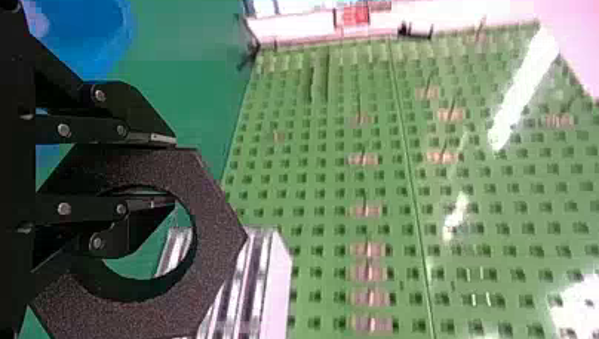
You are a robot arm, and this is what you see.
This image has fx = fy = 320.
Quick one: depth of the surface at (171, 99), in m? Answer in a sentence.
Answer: In camera coordinates, the surface at (171, 99) has a depth of 0.657 m.
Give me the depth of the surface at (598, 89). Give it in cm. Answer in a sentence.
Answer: The surface at (598, 89) lies at roughly 99.1 cm from the camera.
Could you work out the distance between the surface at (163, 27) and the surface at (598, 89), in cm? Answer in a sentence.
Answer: The distance from the surface at (163, 27) to the surface at (598, 89) is 126.9 cm.
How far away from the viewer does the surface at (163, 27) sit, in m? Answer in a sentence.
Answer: In this image, the depth of the surface at (163, 27) is roughly 0.650 m.
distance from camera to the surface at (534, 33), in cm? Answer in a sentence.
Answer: The distance between the lens and the surface at (534, 33) is 103.9 cm.
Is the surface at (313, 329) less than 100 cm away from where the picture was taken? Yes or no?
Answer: yes
